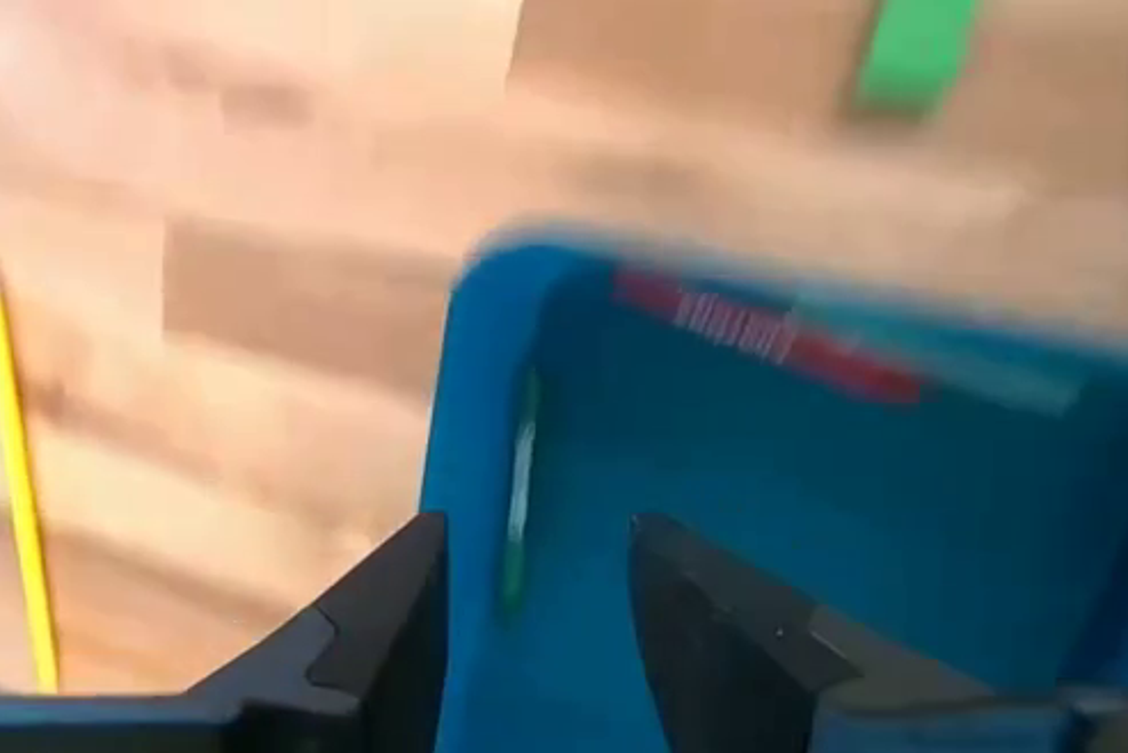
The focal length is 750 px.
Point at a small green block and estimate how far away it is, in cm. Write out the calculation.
Location: (920, 53)
Opposite edges: (863, 47), (960, 66)
Apparent size = √((960 - 863)² + (66 - 47)²) = 99 px
Physical size ≈ 2.3 cm
Distance = focal length × physical size / apparent size = 750 × 2.3 / 99 = 17.4 cm
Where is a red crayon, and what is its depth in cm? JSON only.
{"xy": [763, 333], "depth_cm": 20.6}
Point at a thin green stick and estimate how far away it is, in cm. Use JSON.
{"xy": [518, 516], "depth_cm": 23.9}
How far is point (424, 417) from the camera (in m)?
0.238
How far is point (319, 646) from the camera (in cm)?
6.6
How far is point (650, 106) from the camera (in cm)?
19.8
